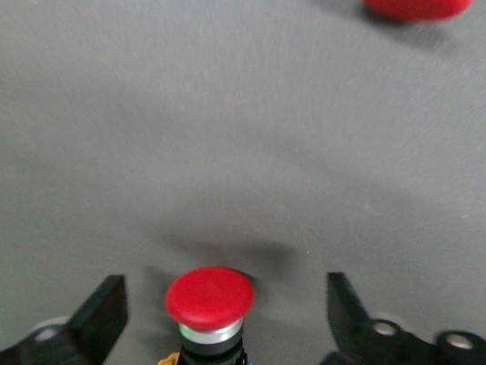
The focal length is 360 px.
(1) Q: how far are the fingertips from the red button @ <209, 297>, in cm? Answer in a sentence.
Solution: The distance separating the red button @ <209, 297> from the fingertips is 1.8 cm.
